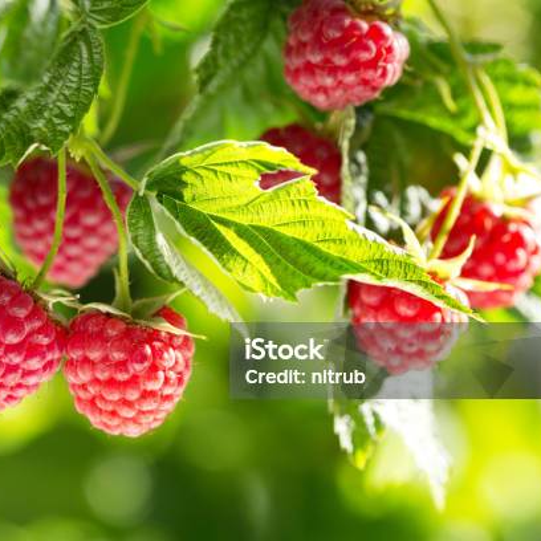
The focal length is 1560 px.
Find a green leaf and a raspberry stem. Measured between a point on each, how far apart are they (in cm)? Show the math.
Green leaf: pixel (277, 226), depth: about 22.1 cm
Raspberry stem: pixel (121, 235), depth: about 22.8 cm
Gap in the image plane: about 2.2 cm
Depth gap = 22.8 - 22.1 = 0.7 cm
Distance = sqrt(gap in the image plane^2 + depth gap^2) = sqrt(2.2^2 + 0.7^2) = 2.3 cm
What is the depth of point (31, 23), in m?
0.193
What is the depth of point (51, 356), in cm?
23.6
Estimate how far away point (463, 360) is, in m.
0.277
